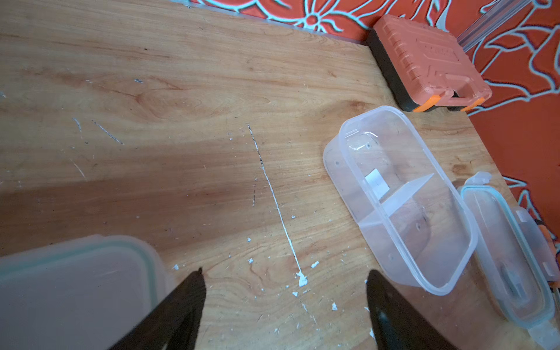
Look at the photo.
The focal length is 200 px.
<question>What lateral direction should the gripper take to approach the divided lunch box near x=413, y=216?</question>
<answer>right</answer>
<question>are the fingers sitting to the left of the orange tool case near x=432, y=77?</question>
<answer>Yes.</answer>
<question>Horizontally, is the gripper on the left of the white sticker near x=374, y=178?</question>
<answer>Yes.</answer>
